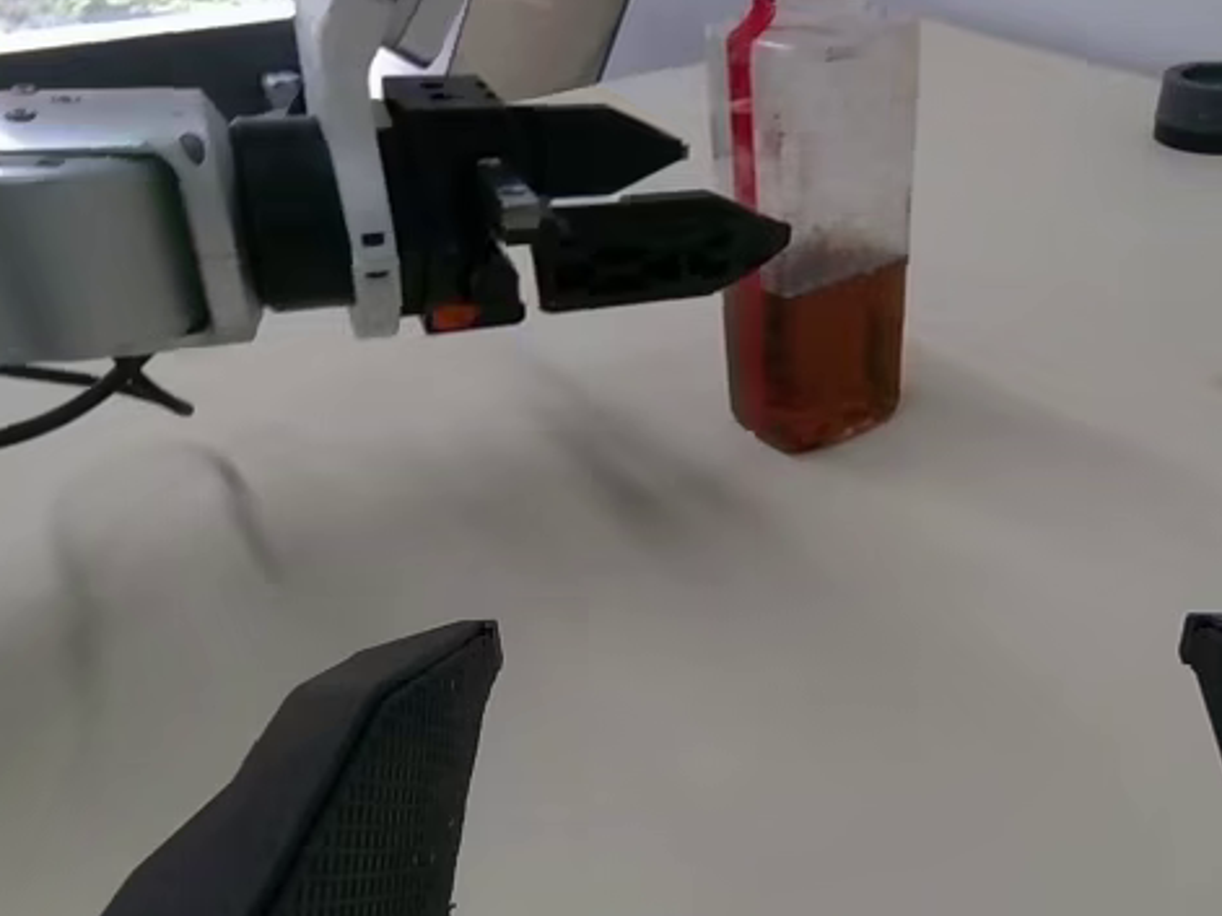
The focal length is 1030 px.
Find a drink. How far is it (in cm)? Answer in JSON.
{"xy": [815, 359], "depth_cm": 33.1}
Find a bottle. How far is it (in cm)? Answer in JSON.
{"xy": [815, 73], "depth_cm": 28.3}
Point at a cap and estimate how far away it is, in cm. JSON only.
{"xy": [1212, 102], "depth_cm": 56.1}
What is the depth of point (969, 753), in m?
0.243
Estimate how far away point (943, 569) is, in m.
0.298
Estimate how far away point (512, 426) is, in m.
0.380
